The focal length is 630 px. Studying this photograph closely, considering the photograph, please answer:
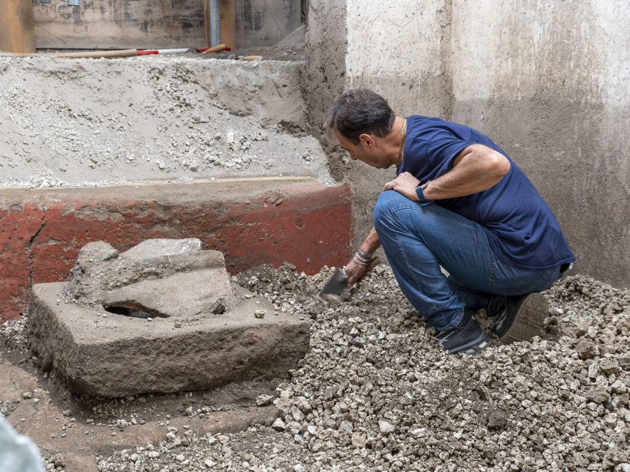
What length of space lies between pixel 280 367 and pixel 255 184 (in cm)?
118

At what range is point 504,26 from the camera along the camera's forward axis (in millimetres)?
3367

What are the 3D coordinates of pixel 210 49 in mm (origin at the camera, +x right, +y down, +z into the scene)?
(-720, -1294, 4382)

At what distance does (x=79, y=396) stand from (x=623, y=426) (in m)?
1.92

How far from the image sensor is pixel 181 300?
2.57 metres

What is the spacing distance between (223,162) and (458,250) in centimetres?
163

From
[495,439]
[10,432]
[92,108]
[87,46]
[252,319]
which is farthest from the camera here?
[87,46]

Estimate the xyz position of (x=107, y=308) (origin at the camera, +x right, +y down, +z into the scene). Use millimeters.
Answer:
(-837, 292, 2560)

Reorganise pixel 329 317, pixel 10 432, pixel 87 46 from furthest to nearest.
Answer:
pixel 87 46 > pixel 329 317 > pixel 10 432

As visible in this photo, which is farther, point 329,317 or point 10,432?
point 329,317

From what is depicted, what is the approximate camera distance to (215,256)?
2789 mm

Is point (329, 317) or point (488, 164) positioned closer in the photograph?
point (488, 164)

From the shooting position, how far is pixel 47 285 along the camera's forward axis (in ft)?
9.13

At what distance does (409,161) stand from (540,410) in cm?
105

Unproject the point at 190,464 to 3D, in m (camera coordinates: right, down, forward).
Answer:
(-0.41, 0.76, 2.10)

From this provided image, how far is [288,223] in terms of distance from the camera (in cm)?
336

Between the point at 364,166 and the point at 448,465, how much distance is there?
1.93m

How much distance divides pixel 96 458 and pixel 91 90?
7.34ft

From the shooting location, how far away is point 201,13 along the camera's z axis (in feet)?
15.2

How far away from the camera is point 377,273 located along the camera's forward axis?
11.5ft

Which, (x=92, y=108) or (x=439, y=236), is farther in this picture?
(x=92, y=108)

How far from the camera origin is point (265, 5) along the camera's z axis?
481 cm

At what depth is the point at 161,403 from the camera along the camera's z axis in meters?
2.36
